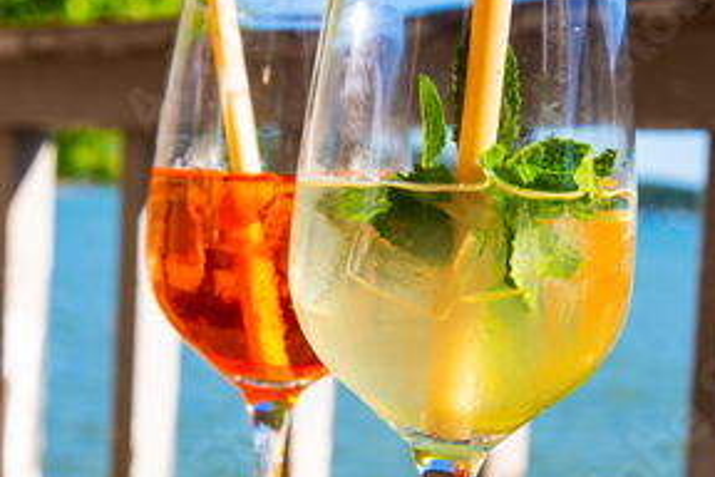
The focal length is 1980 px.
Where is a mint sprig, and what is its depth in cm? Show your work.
Pixel: (505, 195)
Endpoints: (348, 190), (619, 204)
Size in the image = √((619 - 348)² + (204 - 190)²) = 271 px
True size ≈ 6.2 cm
Depth = focal length · true size / size in the image = 1980 · 6.2 / 271 = 45.3 cm
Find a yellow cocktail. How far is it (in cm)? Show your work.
Pixel: (463, 301)
Endpoints: (294, 296), (626, 304)
Size in the image = √((626 - 294)² + (304 - 296)²) = 332 px
True size ≈ 7.9 cm
Depth = focal length · true size / size in the image = 1980 · 7.9 / 332 = 47.1 cm
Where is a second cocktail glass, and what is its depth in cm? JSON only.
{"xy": [455, 294], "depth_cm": 45.7}
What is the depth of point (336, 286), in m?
0.477
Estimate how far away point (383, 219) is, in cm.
46.1
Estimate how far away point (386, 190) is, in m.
0.460
